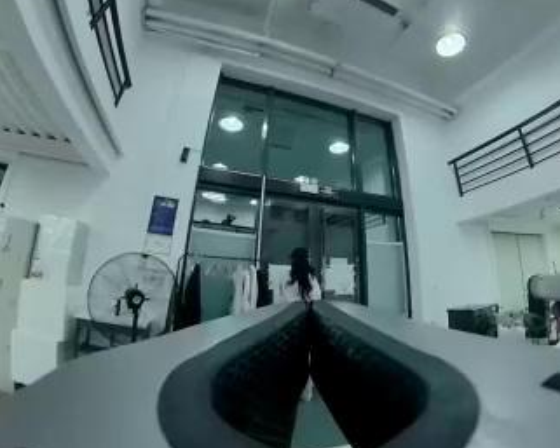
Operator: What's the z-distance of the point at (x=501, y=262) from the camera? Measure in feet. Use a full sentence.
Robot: From the viewpoint of this photo, the point at (x=501, y=262) is 17.7 ft away.
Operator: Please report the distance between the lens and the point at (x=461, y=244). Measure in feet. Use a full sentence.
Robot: Relative to the camera, the point at (x=461, y=244) sits at a depth of 16.2 ft.
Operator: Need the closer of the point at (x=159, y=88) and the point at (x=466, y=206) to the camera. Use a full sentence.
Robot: Comparing how far the point at (x=159, y=88) and the point at (x=466, y=206) are from the camera, the nearer is the point at (x=159, y=88).
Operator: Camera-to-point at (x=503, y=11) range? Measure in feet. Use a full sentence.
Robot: The point at (x=503, y=11) lies at roughly 10.2 ft from the camera.
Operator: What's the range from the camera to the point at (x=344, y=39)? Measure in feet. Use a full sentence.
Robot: The camera sees the point at (x=344, y=39) at a depth of 15.1 ft.
